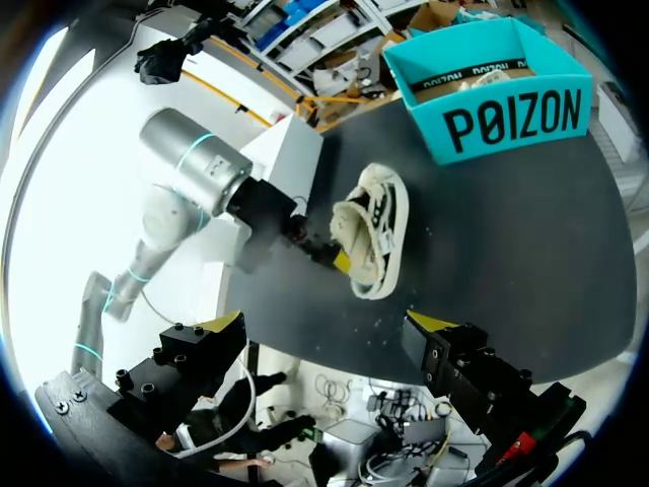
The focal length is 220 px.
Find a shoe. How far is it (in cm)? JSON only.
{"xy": [370, 220], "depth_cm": 32.6}
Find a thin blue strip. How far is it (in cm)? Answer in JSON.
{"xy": [204, 137], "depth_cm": 22.7}
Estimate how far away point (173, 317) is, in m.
1.24
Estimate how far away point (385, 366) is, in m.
0.32
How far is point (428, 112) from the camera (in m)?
0.25
